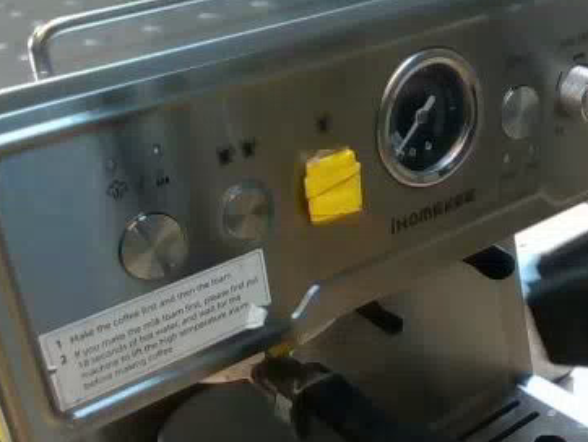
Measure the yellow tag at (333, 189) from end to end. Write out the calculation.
Real size: about 2.2 cm
Endpoints: (328, 152), (338, 219)
Size in pixels = sqrt((338 - 328)^2 + (219 - 152)^2) = 68 px
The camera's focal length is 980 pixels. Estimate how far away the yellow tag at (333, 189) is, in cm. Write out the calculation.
Depth = focal length * real size / size in pixels = 980 * 2.2 / 68 = 31.7 cm
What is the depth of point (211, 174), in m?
0.278
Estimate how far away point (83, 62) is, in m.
0.248
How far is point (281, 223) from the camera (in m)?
0.301
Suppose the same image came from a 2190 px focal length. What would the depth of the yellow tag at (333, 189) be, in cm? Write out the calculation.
Depth = focal length * real size / size in pixels = 2190 * 2.2 / 68 = 70.9 cm
